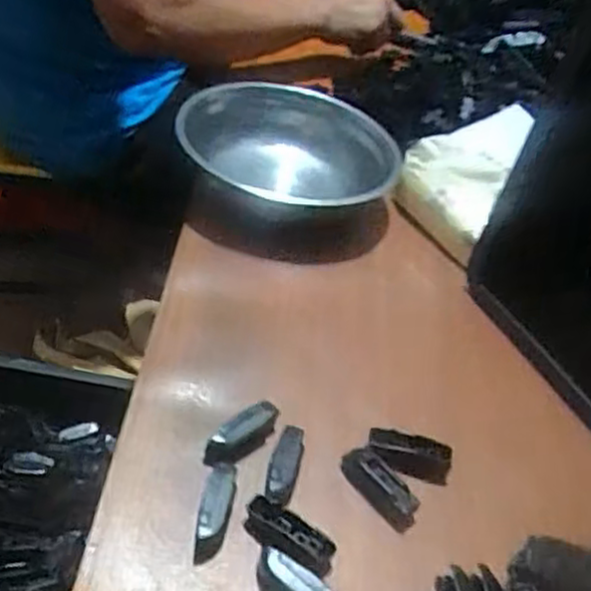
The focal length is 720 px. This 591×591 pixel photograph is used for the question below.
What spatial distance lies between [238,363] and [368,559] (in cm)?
16.4

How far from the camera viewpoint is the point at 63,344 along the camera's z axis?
117.2 centimetres

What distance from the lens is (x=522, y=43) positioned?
3.886ft

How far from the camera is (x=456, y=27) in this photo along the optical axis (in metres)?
1.296

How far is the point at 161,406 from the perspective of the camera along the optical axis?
0.481 meters

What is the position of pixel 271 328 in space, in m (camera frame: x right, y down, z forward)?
(-0.019, 0.026, 0.560)

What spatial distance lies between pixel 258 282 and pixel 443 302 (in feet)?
0.585

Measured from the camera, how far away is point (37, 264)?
1100mm

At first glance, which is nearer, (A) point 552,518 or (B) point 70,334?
(A) point 552,518

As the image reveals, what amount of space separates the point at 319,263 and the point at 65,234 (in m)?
0.573

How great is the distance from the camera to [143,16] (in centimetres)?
79.7

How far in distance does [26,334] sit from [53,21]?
51.7cm

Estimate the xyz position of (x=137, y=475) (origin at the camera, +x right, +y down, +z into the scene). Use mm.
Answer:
(-98, 111, 436)

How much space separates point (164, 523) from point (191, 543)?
0.022 meters

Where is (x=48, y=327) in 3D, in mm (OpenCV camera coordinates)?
(-403, 52, 1153)

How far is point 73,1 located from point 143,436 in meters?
0.584

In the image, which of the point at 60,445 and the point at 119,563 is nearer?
the point at 119,563

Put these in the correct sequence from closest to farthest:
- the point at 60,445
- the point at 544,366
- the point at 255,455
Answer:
the point at 255,455, the point at 544,366, the point at 60,445

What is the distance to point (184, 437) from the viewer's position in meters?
0.460

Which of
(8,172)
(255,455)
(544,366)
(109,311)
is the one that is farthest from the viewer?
(109,311)

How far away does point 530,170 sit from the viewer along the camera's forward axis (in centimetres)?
63.1

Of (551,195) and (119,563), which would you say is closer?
(119,563)

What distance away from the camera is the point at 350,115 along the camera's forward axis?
787 millimetres
